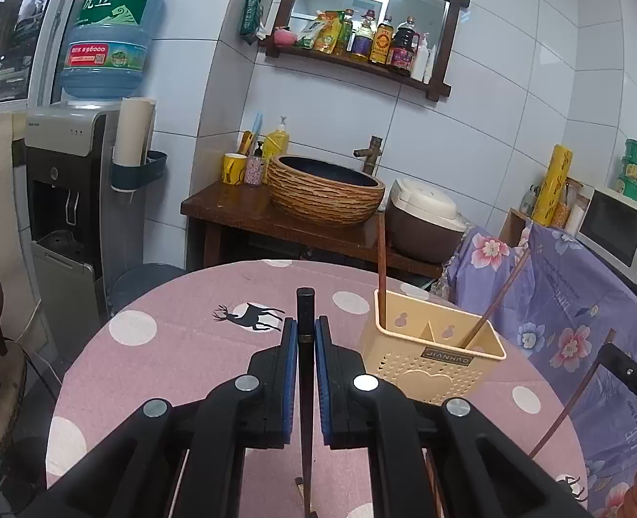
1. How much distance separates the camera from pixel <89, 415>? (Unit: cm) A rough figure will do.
21 cm
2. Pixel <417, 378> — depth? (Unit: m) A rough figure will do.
0.26 m
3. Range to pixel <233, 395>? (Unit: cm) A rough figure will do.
7 cm
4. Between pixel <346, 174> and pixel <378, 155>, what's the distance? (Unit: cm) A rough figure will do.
16 cm
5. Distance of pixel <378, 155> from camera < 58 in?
yep
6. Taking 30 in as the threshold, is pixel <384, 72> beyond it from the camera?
yep
